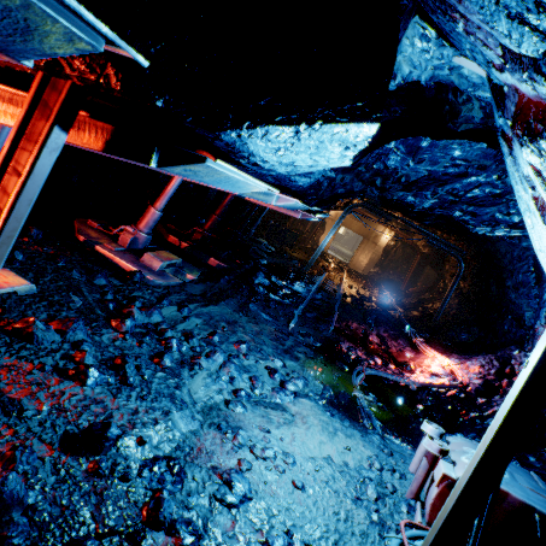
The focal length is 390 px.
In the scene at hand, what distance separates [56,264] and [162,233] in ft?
14.9

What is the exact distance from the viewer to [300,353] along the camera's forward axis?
6.72 m

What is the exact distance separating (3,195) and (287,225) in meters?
20.3

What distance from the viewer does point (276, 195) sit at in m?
5.47

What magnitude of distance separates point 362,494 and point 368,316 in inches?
361

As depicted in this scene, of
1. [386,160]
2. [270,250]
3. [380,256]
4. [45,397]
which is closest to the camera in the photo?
[45,397]

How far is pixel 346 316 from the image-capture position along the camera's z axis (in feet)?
36.4

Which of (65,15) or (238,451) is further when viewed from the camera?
(238,451)

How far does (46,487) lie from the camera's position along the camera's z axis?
2270 mm

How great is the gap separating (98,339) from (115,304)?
946mm

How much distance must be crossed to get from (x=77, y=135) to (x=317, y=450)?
3.63m

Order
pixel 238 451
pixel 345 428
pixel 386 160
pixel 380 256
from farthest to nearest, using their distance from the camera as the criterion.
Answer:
1. pixel 380 256
2. pixel 386 160
3. pixel 345 428
4. pixel 238 451

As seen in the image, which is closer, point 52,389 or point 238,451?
point 52,389

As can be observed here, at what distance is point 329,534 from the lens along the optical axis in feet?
10.0

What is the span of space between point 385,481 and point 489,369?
6179 millimetres

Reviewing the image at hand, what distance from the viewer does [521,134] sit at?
136 centimetres

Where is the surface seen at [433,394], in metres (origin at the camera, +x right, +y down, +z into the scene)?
(3.25, 2.46, 7.70)

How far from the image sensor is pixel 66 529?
2.14 metres

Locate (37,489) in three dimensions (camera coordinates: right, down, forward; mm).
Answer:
(-1335, 1236, 2234)

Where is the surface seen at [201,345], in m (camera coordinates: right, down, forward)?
(-0.93, 0.95, 5.12)

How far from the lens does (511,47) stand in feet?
4.19

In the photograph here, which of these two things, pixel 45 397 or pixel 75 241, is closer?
pixel 45 397

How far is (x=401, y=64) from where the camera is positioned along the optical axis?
331 centimetres
